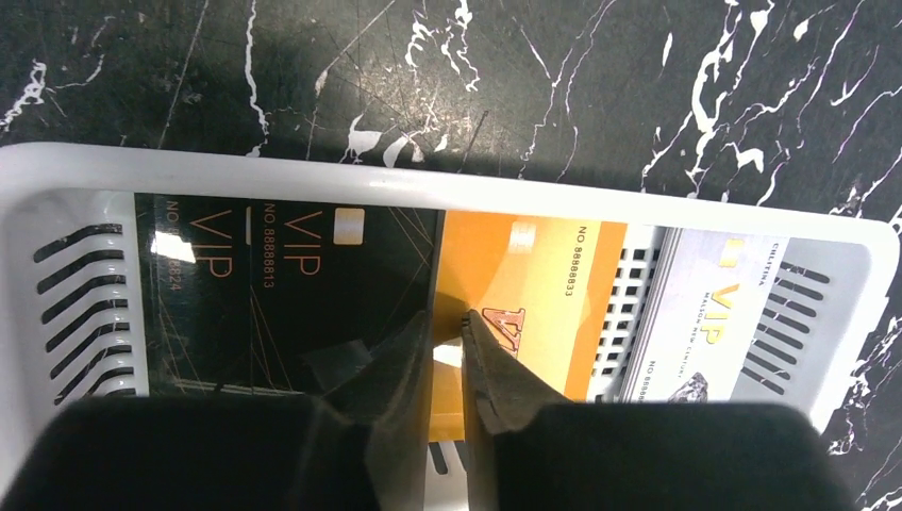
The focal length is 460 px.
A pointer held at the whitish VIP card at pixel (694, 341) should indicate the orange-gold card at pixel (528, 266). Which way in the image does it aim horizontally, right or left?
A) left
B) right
A) left

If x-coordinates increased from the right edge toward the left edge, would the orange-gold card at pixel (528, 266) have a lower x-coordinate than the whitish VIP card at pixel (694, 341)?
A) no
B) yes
A) no

